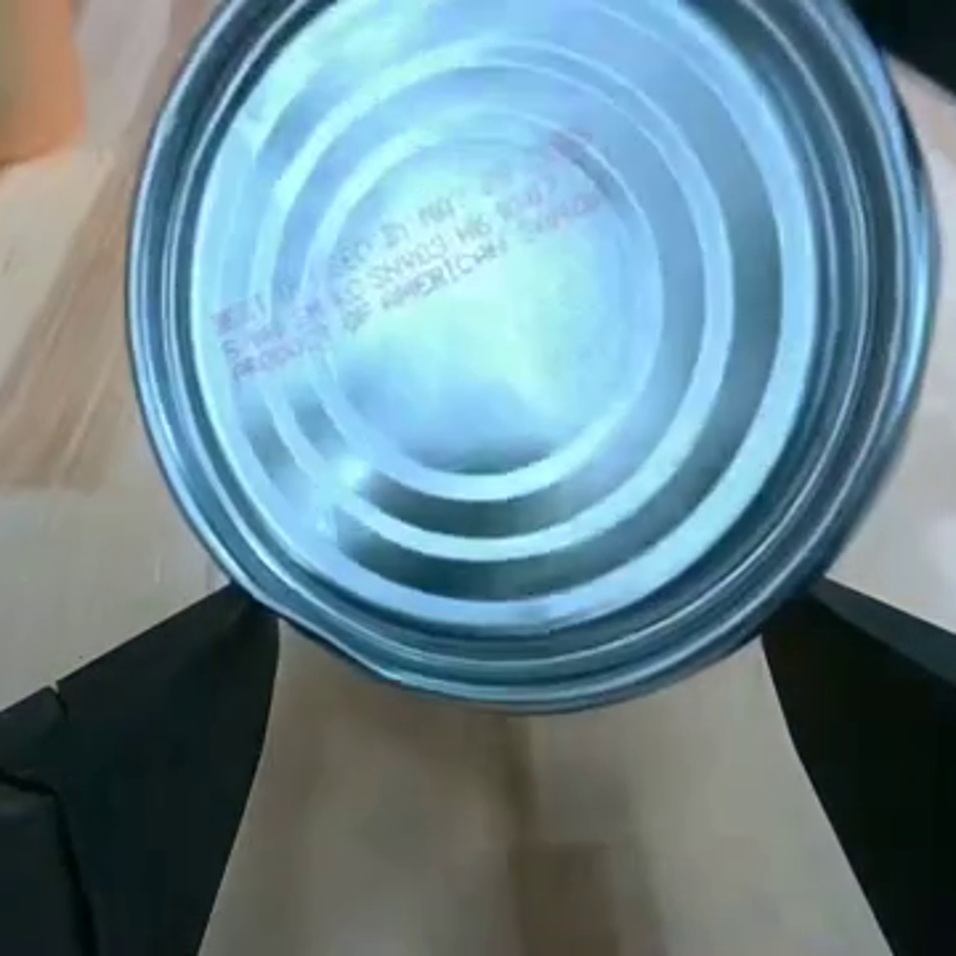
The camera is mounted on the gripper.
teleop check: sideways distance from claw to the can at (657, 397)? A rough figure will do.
Right by 1cm.
